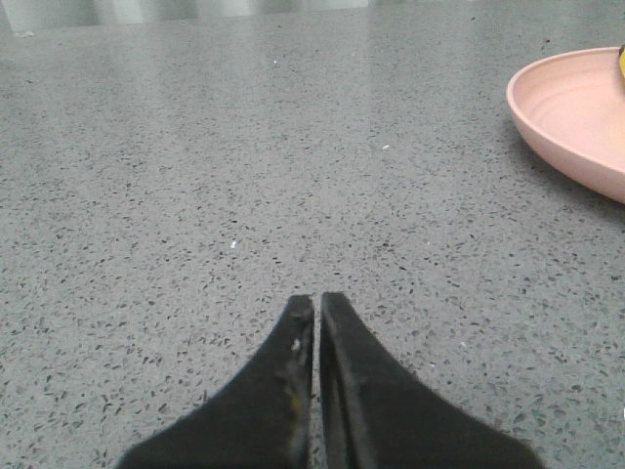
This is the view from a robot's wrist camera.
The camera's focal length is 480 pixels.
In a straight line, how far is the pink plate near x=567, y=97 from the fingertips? 283 millimeters
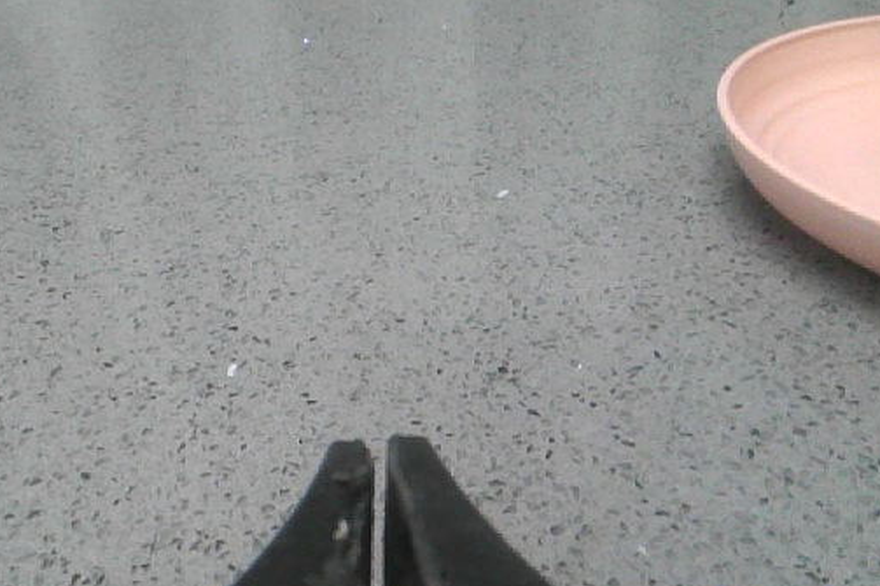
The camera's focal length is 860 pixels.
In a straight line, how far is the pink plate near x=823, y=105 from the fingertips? 280 millimeters
